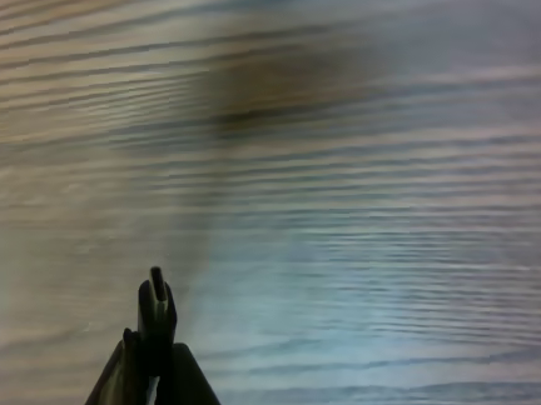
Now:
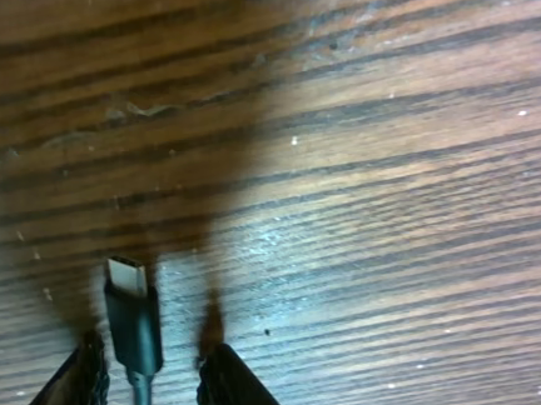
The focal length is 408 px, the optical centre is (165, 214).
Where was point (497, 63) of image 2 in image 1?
out of view
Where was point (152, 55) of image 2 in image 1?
out of view
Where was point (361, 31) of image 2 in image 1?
out of view
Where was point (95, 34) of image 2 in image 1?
out of view
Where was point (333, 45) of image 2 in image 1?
out of view
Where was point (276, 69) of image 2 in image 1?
out of view
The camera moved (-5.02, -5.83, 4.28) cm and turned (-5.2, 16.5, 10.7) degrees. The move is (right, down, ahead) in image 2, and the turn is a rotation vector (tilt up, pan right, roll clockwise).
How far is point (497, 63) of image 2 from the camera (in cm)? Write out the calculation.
In image 1: out of view, so can't triangulate
Depth by eye ~ 7.0 cm
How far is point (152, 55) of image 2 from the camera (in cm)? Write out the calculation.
In image 1: out of view, so can't triangulate
Depth by eye ~ 6.7 cm
